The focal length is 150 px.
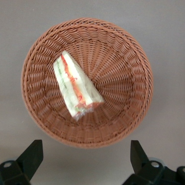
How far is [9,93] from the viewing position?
0.400 m

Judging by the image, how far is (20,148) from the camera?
437 millimetres

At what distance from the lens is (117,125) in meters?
0.372

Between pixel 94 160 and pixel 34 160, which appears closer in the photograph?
pixel 34 160

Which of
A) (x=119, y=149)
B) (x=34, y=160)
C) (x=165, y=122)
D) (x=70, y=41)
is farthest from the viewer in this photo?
(x=119, y=149)

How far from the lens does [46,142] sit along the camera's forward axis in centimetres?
43.0

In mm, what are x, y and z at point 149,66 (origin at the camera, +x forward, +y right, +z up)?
(310, 119, 56)

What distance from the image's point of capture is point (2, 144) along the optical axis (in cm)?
43.7

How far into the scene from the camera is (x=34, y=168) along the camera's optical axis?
13.2 centimetres

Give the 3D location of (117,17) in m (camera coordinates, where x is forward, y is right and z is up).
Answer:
(0.344, 0.057, 0.174)

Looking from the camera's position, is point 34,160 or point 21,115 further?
point 21,115

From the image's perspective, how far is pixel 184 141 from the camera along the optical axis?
0.410 meters

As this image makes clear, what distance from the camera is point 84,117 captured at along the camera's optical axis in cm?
39.5

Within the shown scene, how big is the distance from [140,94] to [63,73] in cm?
17.9

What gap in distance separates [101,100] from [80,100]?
7.2 cm

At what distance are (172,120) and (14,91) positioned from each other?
16.86 inches

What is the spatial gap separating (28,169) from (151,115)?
34.8 cm
